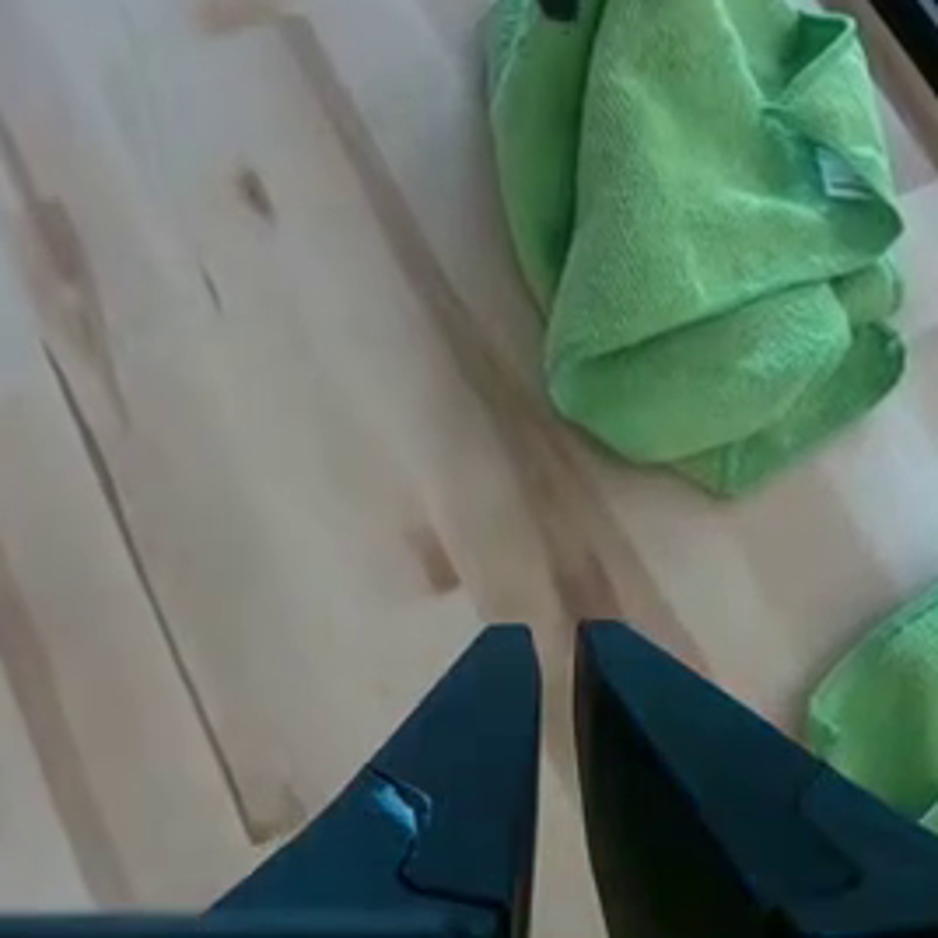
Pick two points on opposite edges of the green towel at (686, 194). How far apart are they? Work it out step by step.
Physical size ≈ 13.2 cm
Opposite edges: (514, 231), (883, 153)
Size in the image = √((883 - 514)² + (231 - 153)²) = 377 px
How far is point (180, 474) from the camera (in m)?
0.349
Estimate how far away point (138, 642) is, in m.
0.328
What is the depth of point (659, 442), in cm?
35.6
